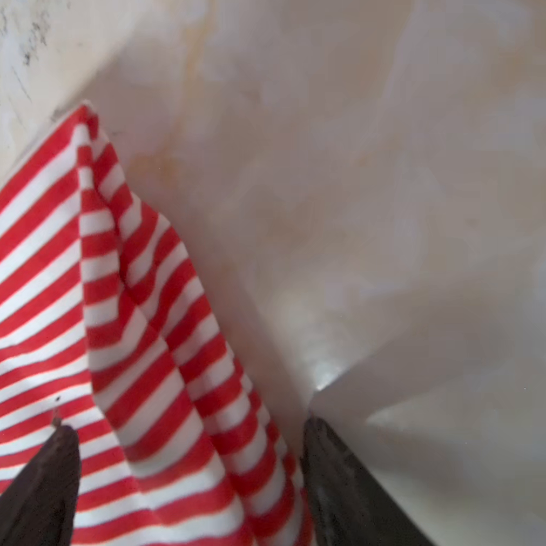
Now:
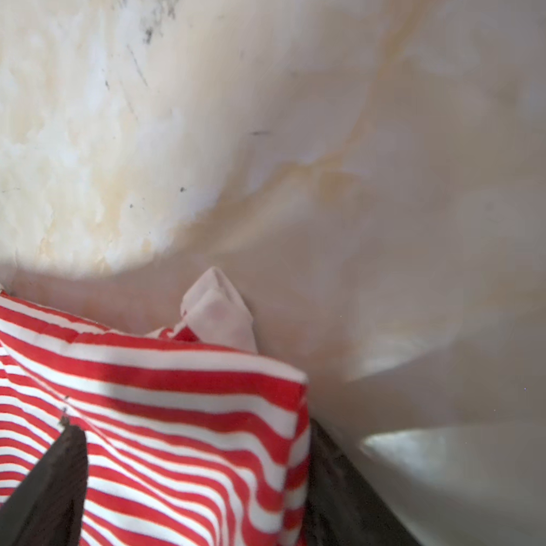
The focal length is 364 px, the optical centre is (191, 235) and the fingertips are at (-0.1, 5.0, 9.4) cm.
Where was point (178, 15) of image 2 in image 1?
[48, 43]
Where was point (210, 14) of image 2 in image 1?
[72, 42]
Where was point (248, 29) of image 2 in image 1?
[99, 53]
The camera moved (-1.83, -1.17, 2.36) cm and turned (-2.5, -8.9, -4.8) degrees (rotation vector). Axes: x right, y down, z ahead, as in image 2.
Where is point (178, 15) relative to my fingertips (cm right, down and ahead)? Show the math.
Match in image 1: (48, 43)
Lens distortion: small
With the camera's turn undone = (48, 43) rotated by (2.5, 8.9, 4.8) degrees = (124, 22)
Parallax in x = 124 - 178 = -54 px
Pixels from centre = 124 - 191 = -67 px
Depth = (focal length * move right - pixels from centre * move ahead) / parallax = (364 * (-1.83) - (-67) * 2.36) / (-54) = (-666.12 - (-158.12)) / (-54) = -508 / (-54) = 9.4 cm
Right of the camera ~ -0.3 cm
Down from the camera ~ -5.3 cm
From the fingertips = (right, down, depth) - fingertips = (-0.3, -5.3, 9.4) - (-0.1, 5.0, 9.4) = (-0.2, -10.3, 0.0) cm
Between the fingers? no
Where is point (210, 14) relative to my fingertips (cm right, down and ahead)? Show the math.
Match in image 1: (72, 42)
Lens distortion: small
With the camera's turn undone = (72, 42) rotated by (2.5, 8.9, 4.8) degrees = (147, 21)
Parallax in x = 147 - 210 = -63 px
Pixels from centre = 147 - 191 = -44 px
Depth = (focal length * move right - pixels from centre * move ahead) / parallax = (364 * (-1.83) - (-44) * 2.36) / (-63) = (-666.12 - (-103.84)) / (-63) = -562.28 / (-63) = 8.9 cm
Right of the camera ~ 0.5 cm
Down from the camera ~ -5.1 cm
From the fingertips = (right, down, depth) - fingertips = (0.5, -5.1, 8.9) - (-0.1, 5.0, 9.4) = (0.6, -10.1, -0.5) cm
Between the fingers? no
